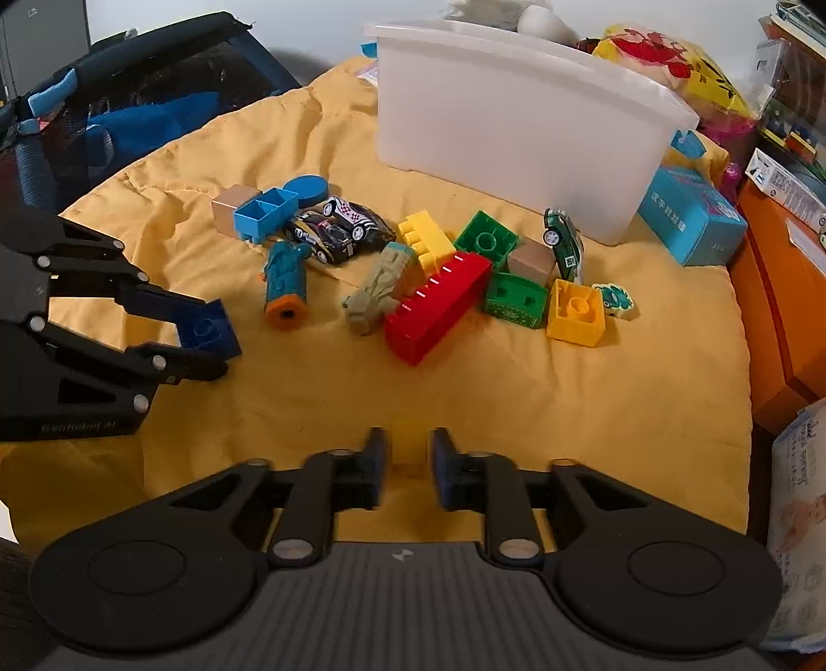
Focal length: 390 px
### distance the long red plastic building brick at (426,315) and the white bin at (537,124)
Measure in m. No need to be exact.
distance from the long red plastic building brick at (426,315) to the white bin at (537,124) is roughly 0.18 metres

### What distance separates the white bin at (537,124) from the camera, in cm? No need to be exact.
Measured from the camera, the white bin at (537,124) is 24 centimetres away.

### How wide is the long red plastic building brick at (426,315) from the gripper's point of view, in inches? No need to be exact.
The true width of the long red plastic building brick at (426,315) is 1 inch.

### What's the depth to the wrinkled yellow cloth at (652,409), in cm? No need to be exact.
From the viewpoint of this photo, the wrinkled yellow cloth at (652,409) is 19 centimetres away.

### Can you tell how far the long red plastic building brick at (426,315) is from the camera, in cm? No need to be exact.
Measured from the camera, the long red plastic building brick at (426,315) is 19 centimetres away.

